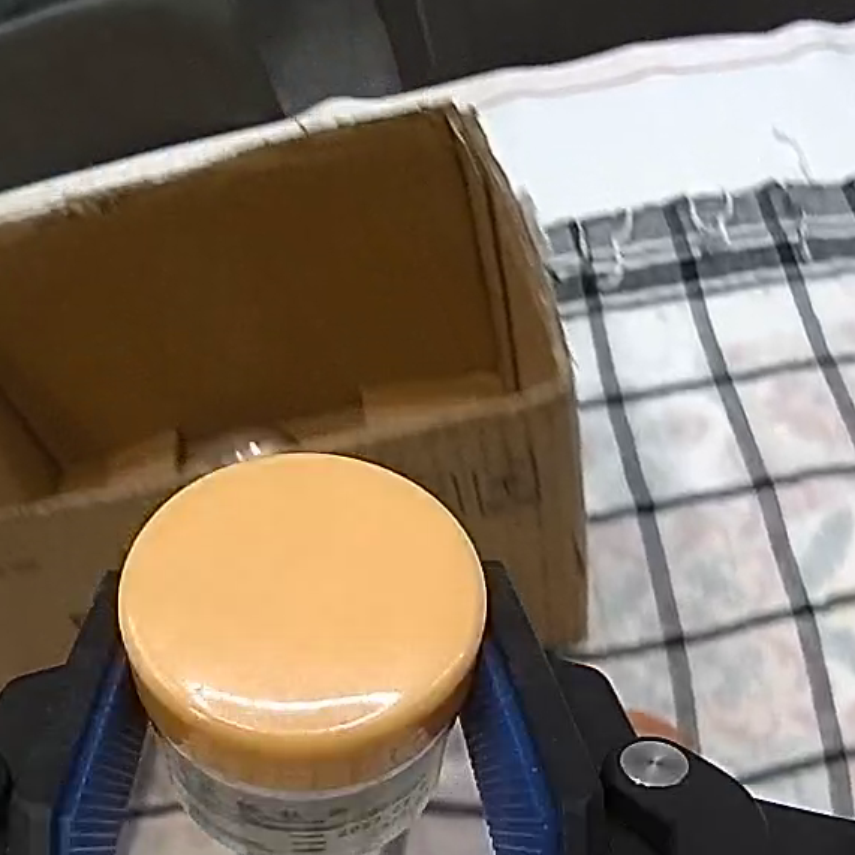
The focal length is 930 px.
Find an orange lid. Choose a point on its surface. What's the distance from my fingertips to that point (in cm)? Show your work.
Where the fingertips would meet: pixel (306, 609), depth: about 12.9 cm
Orange lid: pixel (304, 596), depth: about 9.8 cm
Ahead = object depth - fingertip depth = 9.8 - 12.9 = -3.1 cm
Right of the fingertips: about 0.0 cm
Down from the fingertips: about -1.0 cm
Straight-line distance = sqrt(ahead^2 + right^2 + down^2) = sqrt((-3.1)^2 + 0.0^2 + (-1.0)^2) = 3.3 cm
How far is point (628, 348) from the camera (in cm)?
41.6
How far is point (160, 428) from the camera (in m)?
0.431
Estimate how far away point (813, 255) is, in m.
0.421
